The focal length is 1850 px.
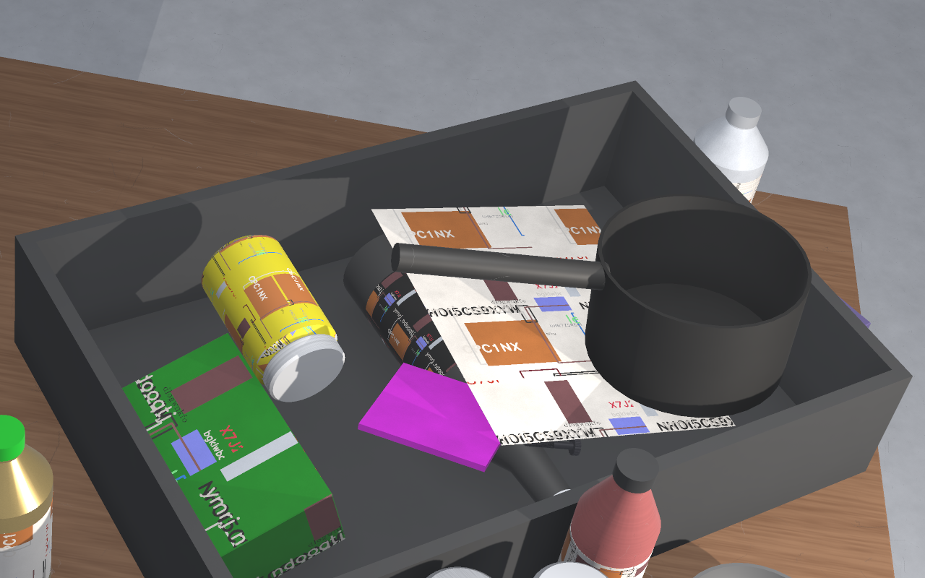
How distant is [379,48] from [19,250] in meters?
1.81

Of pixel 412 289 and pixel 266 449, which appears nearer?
pixel 266 449

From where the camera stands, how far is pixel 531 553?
1351 mm

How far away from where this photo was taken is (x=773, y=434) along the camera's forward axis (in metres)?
1.43

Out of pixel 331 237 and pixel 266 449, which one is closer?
pixel 266 449

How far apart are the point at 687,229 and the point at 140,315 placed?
1.523 feet

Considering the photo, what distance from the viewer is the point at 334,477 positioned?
146.4 centimetres

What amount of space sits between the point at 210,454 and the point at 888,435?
5.215ft

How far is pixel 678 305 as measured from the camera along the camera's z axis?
155.1 cm

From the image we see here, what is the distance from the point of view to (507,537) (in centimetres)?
131.4

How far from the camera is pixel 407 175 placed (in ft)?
5.29

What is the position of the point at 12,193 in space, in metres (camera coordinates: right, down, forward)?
(-0.399, -0.084, 1.636)

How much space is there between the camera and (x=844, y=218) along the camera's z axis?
1.81 m

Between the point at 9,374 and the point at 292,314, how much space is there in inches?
10.22

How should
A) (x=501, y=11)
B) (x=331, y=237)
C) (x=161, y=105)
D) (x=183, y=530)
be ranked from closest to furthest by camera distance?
(x=183, y=530) < (x=331, y=237) < (x=161, y=105) < (x=501, y=11)

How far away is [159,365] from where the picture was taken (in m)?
1.52

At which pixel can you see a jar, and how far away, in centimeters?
(272, 317), 139.0 centimeters

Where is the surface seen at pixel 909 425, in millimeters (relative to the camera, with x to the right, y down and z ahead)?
(665, 203, 2747)
